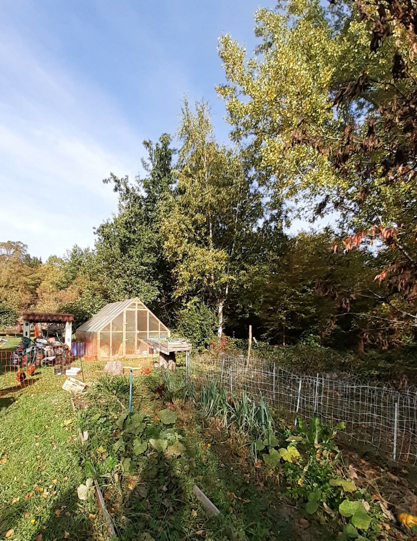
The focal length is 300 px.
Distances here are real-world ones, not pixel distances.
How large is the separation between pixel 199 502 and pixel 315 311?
8.89 meters

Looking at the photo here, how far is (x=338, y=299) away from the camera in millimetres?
2979

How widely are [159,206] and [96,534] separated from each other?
560 inches

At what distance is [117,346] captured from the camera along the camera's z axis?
12430 mm

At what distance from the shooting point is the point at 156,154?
17.9 metres

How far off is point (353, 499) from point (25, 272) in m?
32.0

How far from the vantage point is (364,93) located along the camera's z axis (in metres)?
9.61

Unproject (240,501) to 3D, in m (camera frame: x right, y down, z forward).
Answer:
(0.33, 2.38, 3.05)

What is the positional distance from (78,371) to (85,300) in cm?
911

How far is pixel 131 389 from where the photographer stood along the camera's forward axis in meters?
5.84

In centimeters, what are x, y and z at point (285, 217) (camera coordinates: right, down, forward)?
(355, -243, 1361)

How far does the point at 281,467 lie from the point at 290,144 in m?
3.56

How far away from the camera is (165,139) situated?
1769 centimetres

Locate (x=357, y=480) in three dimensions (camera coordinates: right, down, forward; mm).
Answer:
(1566, 2209, 3111)

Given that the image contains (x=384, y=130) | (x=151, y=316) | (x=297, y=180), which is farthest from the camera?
(x=151, y=316)

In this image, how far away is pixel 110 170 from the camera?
17.1m

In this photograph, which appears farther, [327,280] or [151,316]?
[151,316]

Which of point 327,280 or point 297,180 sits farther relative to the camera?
point 297,180

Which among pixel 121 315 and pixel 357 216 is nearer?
pixel 357 216

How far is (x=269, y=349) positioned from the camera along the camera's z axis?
36.9ft

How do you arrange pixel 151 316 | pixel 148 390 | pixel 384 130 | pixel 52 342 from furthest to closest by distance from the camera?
pixel 151 316, pixel 52 342, pixel 148 390, pixel 384 130

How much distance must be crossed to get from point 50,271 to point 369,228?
108ft

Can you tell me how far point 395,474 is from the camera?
11.1ft
